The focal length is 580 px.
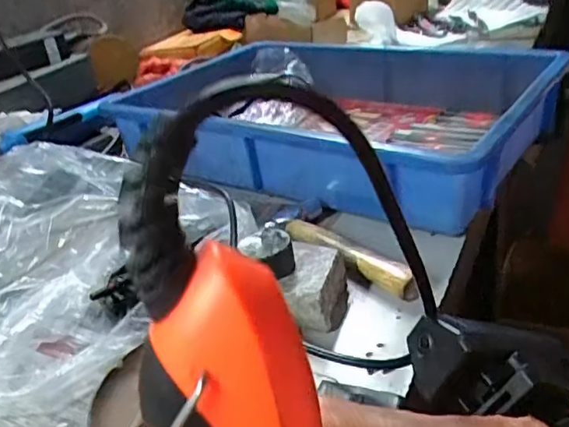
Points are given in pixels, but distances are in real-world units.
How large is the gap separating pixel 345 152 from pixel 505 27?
79.3cm

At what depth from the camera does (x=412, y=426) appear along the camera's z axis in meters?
0.183

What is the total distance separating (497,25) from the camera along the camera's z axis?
3.559 ft

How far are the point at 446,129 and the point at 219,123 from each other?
0.265 m

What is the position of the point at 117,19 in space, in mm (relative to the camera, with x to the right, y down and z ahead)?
(-284, -330, 993)

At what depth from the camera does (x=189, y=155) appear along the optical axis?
0.614 metres

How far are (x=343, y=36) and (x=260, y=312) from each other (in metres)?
1.078

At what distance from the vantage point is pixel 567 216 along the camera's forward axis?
1.245 metres

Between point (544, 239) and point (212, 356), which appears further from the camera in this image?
point (544, 239)

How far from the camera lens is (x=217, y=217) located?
1.564ft

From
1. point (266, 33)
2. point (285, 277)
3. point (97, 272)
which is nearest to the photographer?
point (285, 277)

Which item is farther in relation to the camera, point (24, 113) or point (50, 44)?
point (50, 44)

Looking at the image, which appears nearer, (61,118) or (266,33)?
(61,118)

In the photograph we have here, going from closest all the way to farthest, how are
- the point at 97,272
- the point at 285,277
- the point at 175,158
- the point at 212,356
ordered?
the point at 212,356 < the point at 285,277 < the point at 97,272 < the point at 175,158

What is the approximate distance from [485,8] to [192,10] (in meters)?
0.589

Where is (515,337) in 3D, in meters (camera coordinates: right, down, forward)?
(0.099, 0.053, 0.243)

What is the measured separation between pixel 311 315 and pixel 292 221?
12.0 cm

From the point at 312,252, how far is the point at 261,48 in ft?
1.515

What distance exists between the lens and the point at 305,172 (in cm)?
52.2

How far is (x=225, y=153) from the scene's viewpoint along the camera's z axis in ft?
1.871

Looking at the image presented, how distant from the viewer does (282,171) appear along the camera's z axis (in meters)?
0.539

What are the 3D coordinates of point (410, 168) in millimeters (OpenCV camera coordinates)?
(94, -33, 428)

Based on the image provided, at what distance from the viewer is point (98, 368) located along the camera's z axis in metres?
0.370
